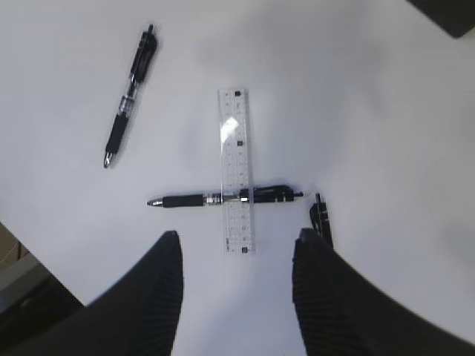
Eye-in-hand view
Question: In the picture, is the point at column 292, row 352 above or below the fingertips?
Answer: below

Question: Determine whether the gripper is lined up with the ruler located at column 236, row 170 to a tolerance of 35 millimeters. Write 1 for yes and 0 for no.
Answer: 0

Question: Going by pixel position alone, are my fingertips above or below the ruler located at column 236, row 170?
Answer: below

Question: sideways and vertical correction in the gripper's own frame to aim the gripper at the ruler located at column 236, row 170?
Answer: right 4 millimeters; down 75 millimeters

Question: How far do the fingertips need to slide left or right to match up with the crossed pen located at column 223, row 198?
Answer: left 8 millimeters

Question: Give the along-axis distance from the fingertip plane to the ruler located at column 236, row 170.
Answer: approximately 210 millimeters

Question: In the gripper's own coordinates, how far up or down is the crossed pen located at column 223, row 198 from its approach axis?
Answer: down 98 millimeters

